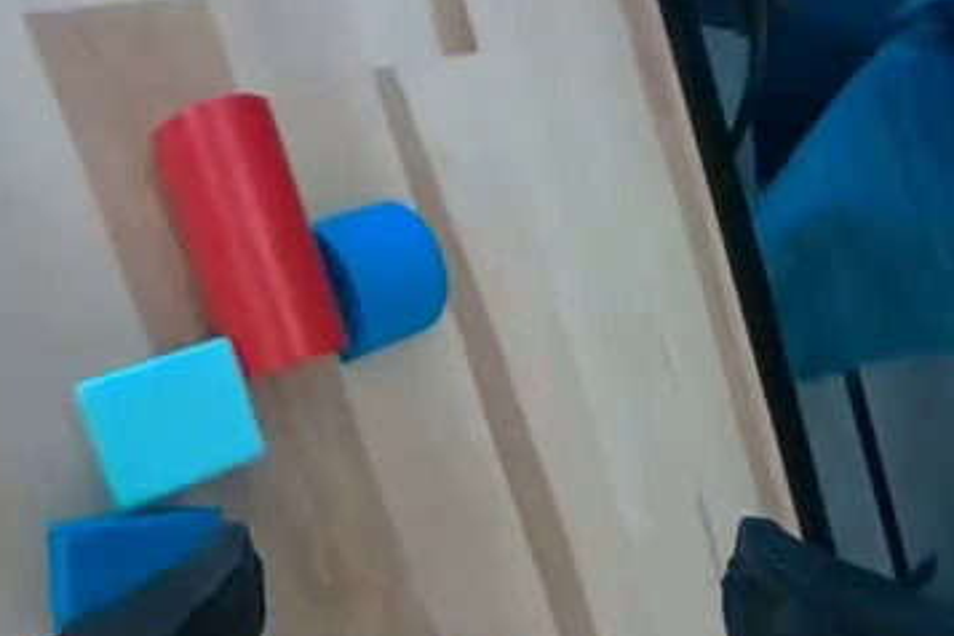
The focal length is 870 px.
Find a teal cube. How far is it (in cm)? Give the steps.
Position in the image: (169, 412)
Edges: (93, 449), (246, 398)
Apparent span = sqrt((246 - 93)^2 + (449 - 398)^2) = 161 px
Real span: about 3.5 cm
Distance from the camera = focal length * real span / apparent span = 870 * 3.5 / 161 = 18.9 cm
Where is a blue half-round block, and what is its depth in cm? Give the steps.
Position in the image: (383, 260)
Edges: (369, 207), (400, 337)
Apparent span = sqrt((400 - 369)^2 + (337 - 207)^2) = 134 px
Real span: about 3.5 cm
Distance from the camera = focal length * real span / apparent span = 870 * 3.5 / 134 = 22.7 cm
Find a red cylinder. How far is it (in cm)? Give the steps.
Position in the image: (233, 204)
Edges: (201, 102), (288, 365)
Apparent span = sqrt((288 - 201)^2 + (365 - 102)^2) = 277 px
Real span: about 6.1 cm
Distance from the camera = focal length * real span / apparent span = 870 * 6.1 / 277 = 19.2 cm
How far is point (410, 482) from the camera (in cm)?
24.7
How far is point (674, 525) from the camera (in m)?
0.314
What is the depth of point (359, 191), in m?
0.242
